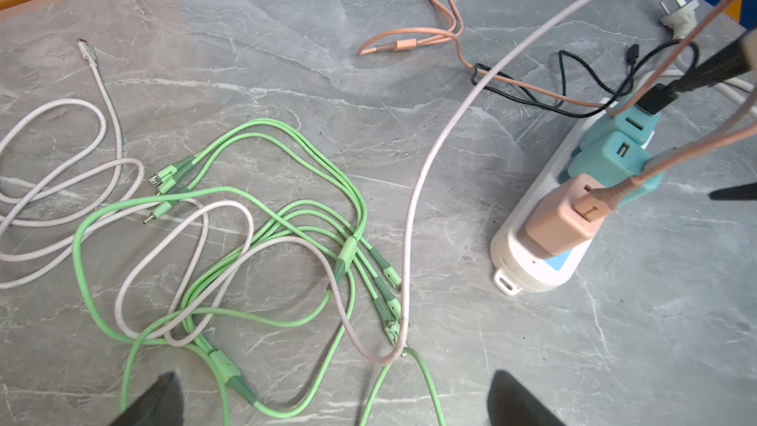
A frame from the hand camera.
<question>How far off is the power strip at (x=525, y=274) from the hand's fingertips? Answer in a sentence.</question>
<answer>The power strip at (x=525, y=274) sits 197 mm from the gripper's fingertips.</answer>
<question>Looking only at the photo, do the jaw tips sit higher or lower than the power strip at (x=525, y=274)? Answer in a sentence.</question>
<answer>In the photo, the jaw tips appear lower than the power strip at (x=525, y=274).</answer>
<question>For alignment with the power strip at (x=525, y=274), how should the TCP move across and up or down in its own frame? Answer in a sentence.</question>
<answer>The alignment correction needed for the power strip at (x=525, y=274) in the tool frame is 133 mm to the right and 66 mm down.</answer>
